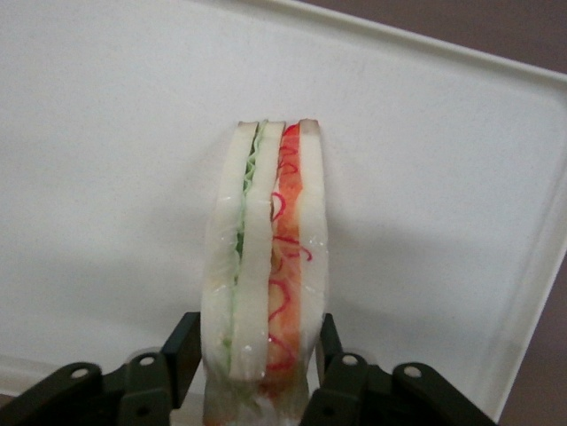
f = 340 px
Estimate how far from the lens the spot at pixel <324, 18> is. Answer: The depth is 19.1 cm.
What's the camera's distance to the spot at pixel <459, 174>? Answer: 20.8 cm, roughly.
How far is the spot at pixel <192, 27> away from the spot at pixel <247, 153>? Answer: About 8.0 cm, straight-line.
